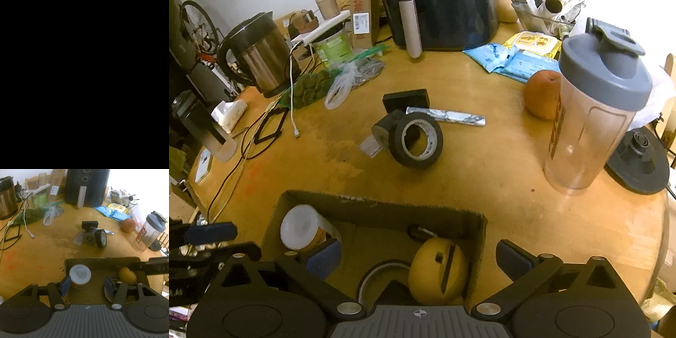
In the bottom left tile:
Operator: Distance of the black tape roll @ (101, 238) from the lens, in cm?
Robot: 33.8 cm
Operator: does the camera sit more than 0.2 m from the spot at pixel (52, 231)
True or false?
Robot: true
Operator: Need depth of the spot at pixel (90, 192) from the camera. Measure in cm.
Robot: 48.1 cm
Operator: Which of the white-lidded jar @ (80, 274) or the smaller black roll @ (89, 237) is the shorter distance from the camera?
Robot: the white-lidded jar
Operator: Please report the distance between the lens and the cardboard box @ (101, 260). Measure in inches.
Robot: 10.4 in
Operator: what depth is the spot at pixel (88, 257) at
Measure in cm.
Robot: 35.0 cm
